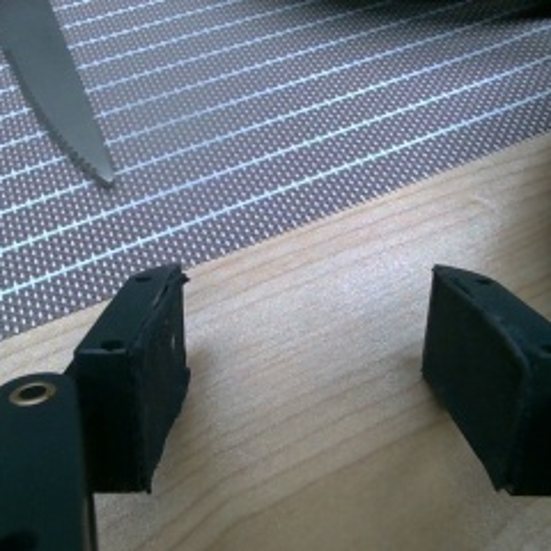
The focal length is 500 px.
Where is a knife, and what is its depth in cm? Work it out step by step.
Location: (28, 35)
Edges: (31, 105), (80, 81)
Apparent span = √((80 - 31)² + (105 - 81)²) = 55 px
Real span ≈ 1.7 cm
Depth = focal length × real span / apparent span = 500 × 1.7 / 55 = 15.5 cm
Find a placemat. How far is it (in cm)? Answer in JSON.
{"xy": [283, 109], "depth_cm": 14.9}
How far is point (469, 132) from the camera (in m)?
0.14
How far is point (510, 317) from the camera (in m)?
0.07
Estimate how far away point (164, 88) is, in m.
0.16
